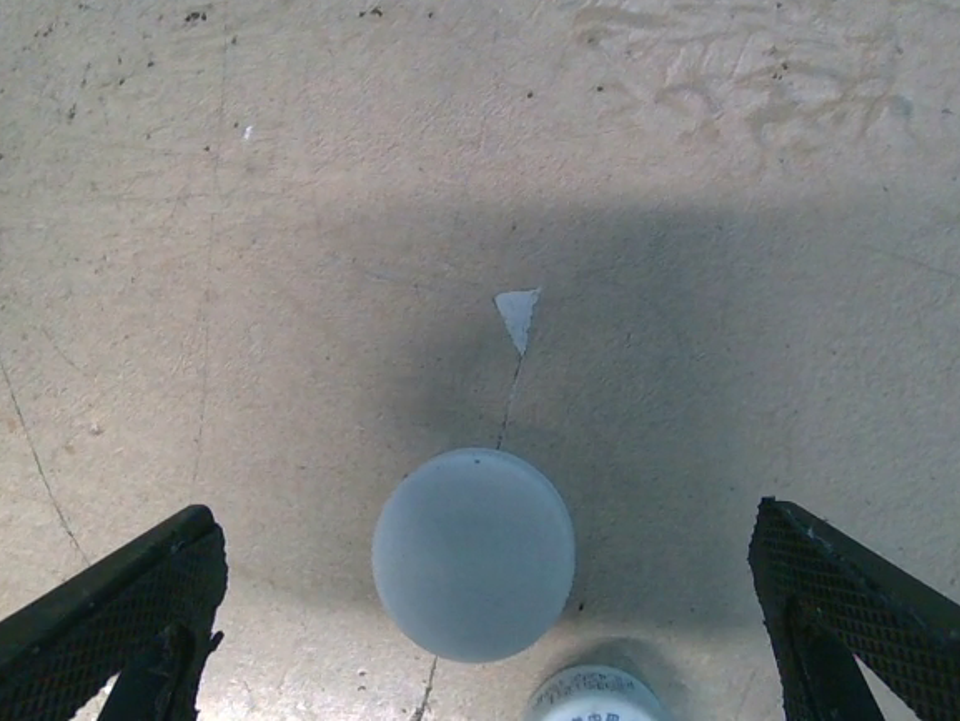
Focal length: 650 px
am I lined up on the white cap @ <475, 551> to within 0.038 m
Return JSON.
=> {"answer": true}
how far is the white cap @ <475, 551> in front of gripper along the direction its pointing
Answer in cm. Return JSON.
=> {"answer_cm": 1.6}
